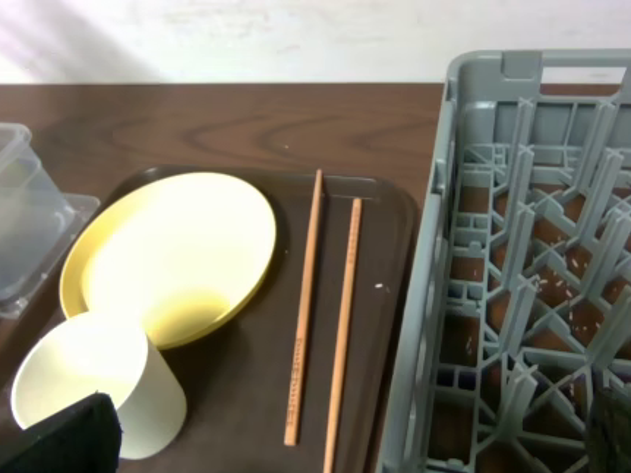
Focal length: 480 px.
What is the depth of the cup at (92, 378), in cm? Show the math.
True size ≈ 9.8 cm
Opposite edges: (25, 359), (185, 406)
Size in the image = √((185 - 25)² + (406 - 359)²) = 167 px
Depth = focal length · true size / size in the image = 480 · 9.8 / 167 = 28.2 cm
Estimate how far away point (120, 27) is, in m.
0.56
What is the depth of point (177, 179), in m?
0.45
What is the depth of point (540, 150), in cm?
41.4
